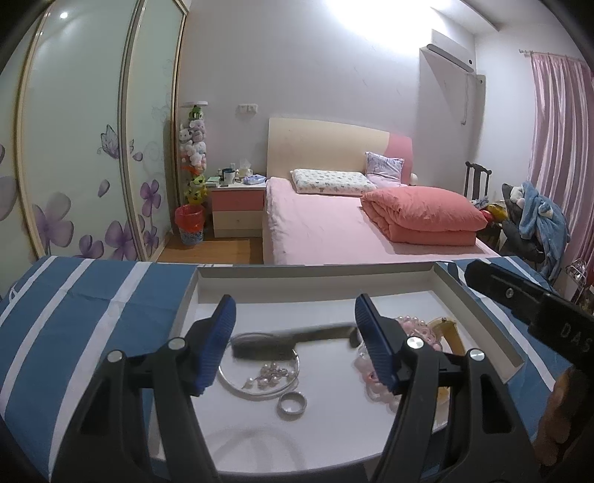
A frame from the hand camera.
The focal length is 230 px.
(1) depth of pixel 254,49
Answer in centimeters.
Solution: It's roughly 148 centimeters from the lens.
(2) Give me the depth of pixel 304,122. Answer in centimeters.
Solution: I'd say 184 centimeters.
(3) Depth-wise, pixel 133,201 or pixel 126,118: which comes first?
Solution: The closer one is pixel 126,118.
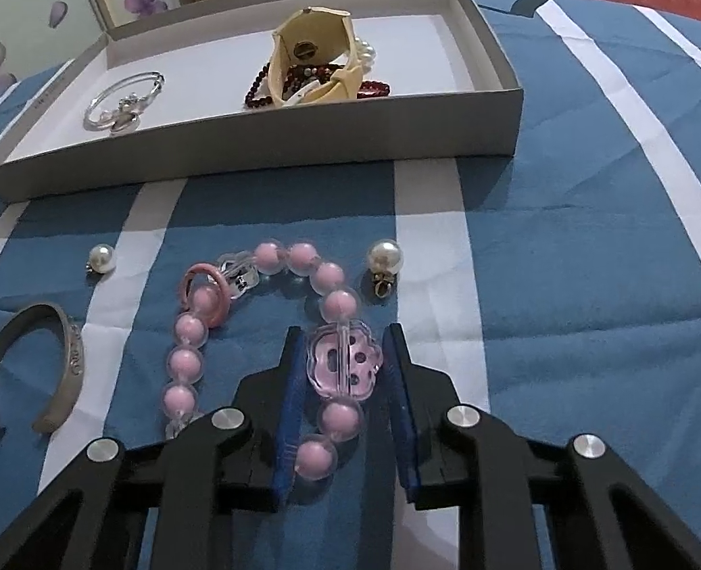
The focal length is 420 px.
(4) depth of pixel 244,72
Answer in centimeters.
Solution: It's roughly 25 centimeters from the lens.
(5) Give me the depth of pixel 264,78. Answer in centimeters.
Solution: I'd say 23 centimeters.
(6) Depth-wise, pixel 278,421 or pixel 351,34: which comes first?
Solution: The closer one is pixel 278,421.
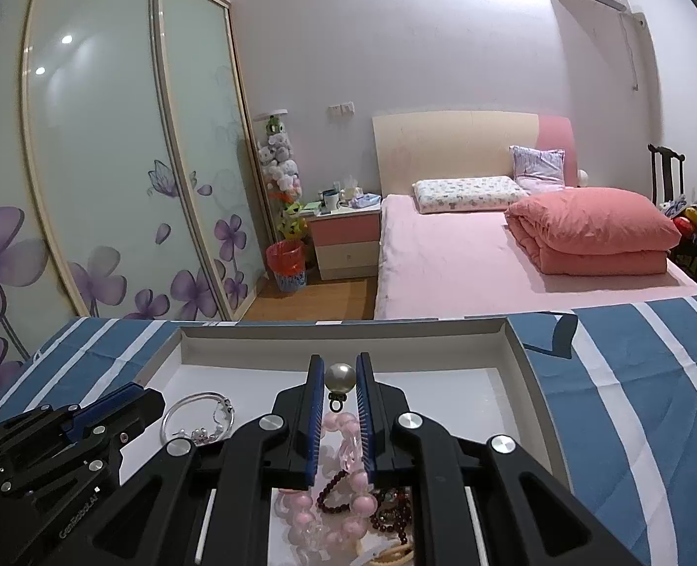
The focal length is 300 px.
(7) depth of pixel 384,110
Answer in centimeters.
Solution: It's roughly 180 centimeters from the lens.
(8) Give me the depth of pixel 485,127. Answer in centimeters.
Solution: I'd say 167 centimeters.
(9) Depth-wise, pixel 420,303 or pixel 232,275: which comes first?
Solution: The closer one is pixel 420,303.
